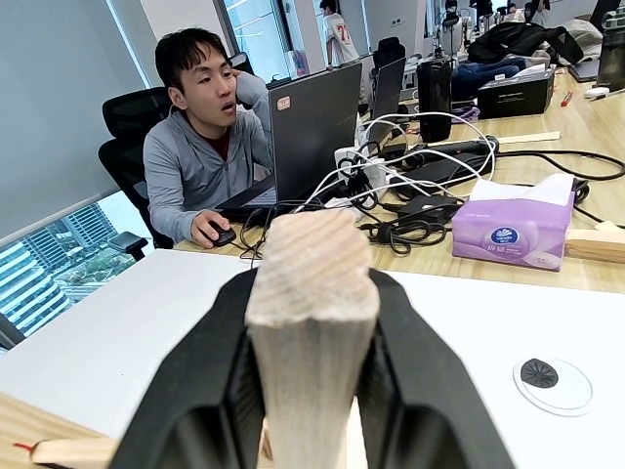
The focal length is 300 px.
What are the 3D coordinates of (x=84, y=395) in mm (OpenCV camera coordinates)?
(-285, 180, 369)

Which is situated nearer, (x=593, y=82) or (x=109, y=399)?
(x=109, y=399)

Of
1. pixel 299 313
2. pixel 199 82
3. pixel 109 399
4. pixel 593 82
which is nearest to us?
pixel 299 313

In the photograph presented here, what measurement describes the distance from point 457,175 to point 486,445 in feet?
2.144

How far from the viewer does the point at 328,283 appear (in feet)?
0.219

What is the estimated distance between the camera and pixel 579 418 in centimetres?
22.1

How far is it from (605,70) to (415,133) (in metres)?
0.591

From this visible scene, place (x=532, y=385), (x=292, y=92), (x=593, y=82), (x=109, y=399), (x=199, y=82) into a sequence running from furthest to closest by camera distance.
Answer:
(x=593, y=82) → (x=199, y=82) → (x=292, y=92) → (x=109, y=399) → (x=532, y=385)

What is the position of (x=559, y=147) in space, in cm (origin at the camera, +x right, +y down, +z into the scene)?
(53.1, -22.5, 63.6)

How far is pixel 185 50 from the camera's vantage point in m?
0.770

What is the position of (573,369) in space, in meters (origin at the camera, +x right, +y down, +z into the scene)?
(0.222, 0.101, 0.250)

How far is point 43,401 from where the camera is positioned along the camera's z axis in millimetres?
379

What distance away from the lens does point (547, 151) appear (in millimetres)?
620

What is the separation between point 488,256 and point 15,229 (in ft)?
5.258

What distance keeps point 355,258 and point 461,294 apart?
0.328 metres

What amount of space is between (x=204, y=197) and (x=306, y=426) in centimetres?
103.1

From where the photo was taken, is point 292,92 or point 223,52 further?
point 223,52

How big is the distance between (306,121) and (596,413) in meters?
0.600

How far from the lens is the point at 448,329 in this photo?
317mm

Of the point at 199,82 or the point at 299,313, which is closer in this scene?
the point at 299,313

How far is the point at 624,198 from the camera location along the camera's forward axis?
433 millimetres

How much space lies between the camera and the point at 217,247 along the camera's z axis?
0.644m

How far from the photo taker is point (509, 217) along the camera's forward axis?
0.361 m
